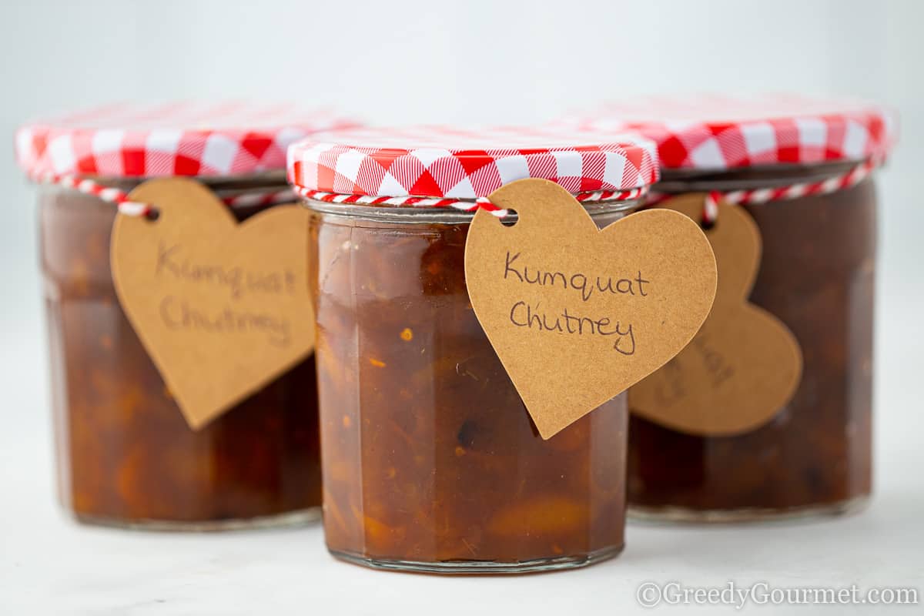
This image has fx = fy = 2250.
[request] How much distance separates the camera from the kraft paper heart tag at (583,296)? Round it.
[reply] about 0.51 m
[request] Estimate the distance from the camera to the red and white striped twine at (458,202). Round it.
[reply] about 0.51 m
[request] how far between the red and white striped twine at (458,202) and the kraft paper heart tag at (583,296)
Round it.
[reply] about 0.04 m
